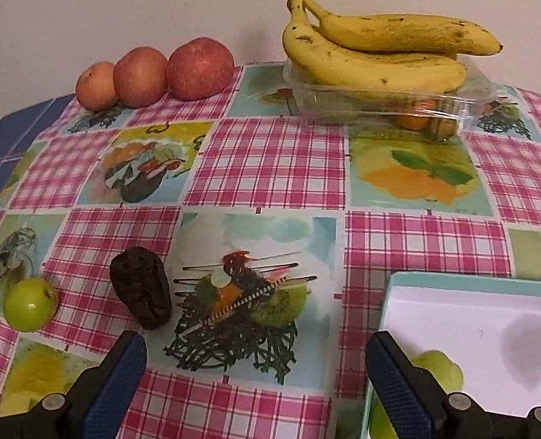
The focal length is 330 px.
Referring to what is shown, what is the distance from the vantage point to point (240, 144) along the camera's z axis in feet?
0.93

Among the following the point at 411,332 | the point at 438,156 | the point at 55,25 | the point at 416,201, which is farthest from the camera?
the point at 55,25

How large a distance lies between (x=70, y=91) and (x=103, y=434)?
57.2cm

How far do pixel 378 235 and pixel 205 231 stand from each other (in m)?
0.12

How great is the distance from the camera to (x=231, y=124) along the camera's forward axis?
0.31 meters

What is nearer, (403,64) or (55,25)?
(403,64)

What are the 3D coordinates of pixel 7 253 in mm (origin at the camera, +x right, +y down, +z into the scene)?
(-265, 29, 251)

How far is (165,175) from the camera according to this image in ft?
0.89

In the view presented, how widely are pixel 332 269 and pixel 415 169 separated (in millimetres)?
113

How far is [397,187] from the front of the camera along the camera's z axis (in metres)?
0.23

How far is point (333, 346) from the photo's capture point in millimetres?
173

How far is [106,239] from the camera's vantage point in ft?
0.79

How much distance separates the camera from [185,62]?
320mm

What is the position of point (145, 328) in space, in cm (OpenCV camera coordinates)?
(-7.8, 6.7, 18.6)

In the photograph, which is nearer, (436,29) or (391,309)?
(391,309)

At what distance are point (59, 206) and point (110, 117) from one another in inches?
5.92

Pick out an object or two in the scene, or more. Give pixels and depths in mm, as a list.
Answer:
- tray (523, 303): 157 mm

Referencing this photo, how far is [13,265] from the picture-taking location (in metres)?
0.24
